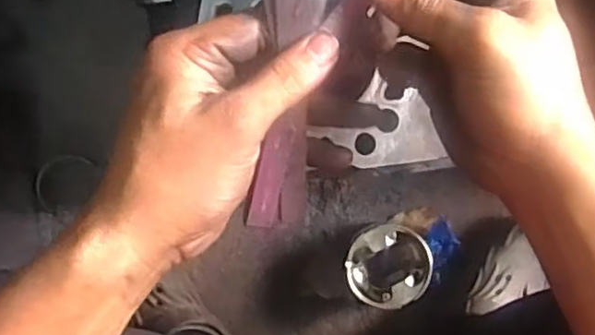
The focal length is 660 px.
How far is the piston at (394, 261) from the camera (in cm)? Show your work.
Opposite edges: (342, 267), (434, 267)
Real size ≈ 10.3 cm
Size in the image = 434 - 342 = 92 px
Depth = focal length · real size / size in the image = 660 · 10.3 / 92 = 73.9 cm
